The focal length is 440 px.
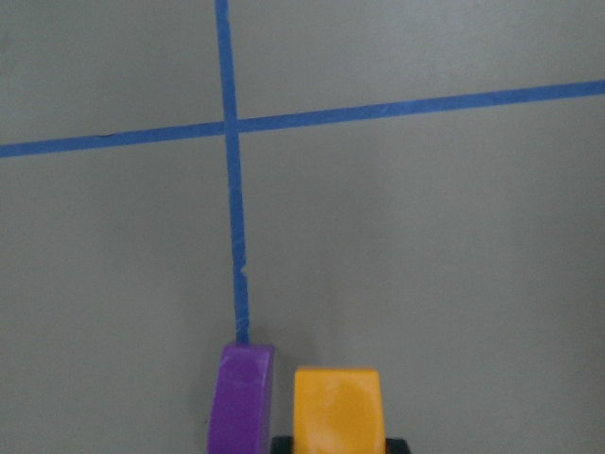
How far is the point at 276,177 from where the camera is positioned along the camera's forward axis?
0.307 m

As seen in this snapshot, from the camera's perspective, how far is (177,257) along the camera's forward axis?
309 mm

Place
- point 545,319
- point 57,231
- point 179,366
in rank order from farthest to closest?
point 57,231 > point 179,366 > point 545,319

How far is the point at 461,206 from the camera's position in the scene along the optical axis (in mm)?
291

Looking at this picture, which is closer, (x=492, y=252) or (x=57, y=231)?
(x=492, y=252)

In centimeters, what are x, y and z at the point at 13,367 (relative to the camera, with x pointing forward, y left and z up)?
(31.3, 20.9, -10.2)

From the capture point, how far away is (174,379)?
0.299 m

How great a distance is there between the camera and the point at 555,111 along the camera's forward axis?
29.0 cm

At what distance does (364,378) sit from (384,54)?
0.232m

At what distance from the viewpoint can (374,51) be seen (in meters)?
0.308

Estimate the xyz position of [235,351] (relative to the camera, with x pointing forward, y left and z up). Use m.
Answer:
(0.270, 0.042, -0.078)

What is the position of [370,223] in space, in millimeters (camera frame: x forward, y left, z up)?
(297, -45, 1)

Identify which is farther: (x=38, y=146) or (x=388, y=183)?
(x=38, y=146)

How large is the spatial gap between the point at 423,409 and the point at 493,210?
137mm

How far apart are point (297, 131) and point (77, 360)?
224 mm

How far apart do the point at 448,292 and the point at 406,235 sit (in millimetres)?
46

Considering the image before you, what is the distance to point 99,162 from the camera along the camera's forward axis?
32.2 centimetres

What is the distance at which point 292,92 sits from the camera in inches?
12.27

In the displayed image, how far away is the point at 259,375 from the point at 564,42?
0.297 m

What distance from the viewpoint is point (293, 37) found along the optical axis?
316 millimetres

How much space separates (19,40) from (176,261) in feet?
0.716

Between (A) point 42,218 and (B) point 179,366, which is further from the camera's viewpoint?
(A) point 42,218

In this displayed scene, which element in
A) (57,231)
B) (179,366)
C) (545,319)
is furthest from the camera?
(57,231)
